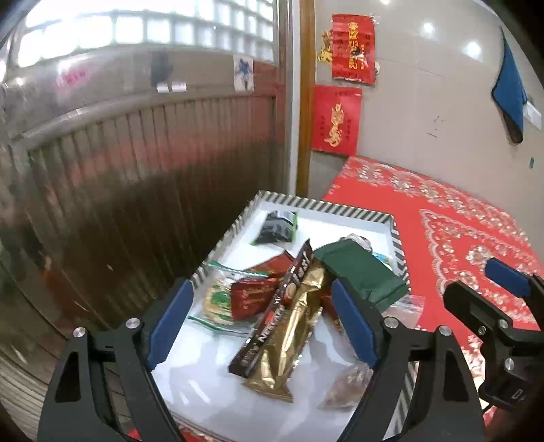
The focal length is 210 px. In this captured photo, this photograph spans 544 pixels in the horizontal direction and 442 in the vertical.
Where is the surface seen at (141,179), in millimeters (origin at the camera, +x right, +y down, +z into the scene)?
(-184, -67, 280)

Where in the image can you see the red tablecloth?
[458,238]

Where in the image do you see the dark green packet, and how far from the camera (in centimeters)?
(360, 272), 17.3 centimeters

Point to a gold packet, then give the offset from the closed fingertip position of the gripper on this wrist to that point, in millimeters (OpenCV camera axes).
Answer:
(293, 326), offset (27, 51, 28)

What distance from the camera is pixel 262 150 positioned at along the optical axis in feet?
1.901

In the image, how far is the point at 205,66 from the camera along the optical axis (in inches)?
11.46

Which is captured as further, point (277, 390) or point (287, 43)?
point (287, 43)

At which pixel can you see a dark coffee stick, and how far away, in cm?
[272,311], 17.0 cm

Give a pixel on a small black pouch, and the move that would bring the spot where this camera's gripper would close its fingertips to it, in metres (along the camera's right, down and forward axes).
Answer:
(277, 231), offset (0.021, -0.024, 0.145)

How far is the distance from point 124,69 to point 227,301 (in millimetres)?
313

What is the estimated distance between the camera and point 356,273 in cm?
17.3

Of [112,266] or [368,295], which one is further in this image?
[112,266]

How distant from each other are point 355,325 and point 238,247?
223mm

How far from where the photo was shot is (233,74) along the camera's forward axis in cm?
35.7

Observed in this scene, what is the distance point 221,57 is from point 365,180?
455 millimetres

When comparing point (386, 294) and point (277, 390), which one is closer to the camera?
point (277, 390)

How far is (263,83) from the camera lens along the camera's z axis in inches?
18.16

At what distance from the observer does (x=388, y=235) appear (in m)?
0.285

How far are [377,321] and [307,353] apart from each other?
12.4 cm

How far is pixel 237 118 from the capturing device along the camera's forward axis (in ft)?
1.431

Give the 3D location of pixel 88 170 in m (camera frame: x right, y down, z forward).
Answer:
(-0.223, -0.068, 0.196)

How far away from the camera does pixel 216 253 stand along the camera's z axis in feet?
0.771

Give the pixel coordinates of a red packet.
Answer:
(250, 295)
